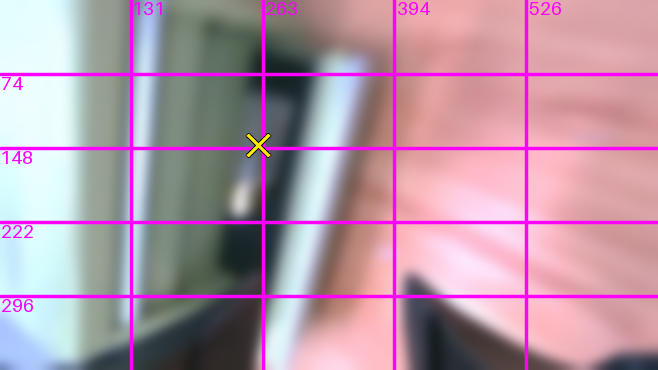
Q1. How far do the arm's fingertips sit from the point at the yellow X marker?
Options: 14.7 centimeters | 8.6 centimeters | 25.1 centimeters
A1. 25.1 centimeters

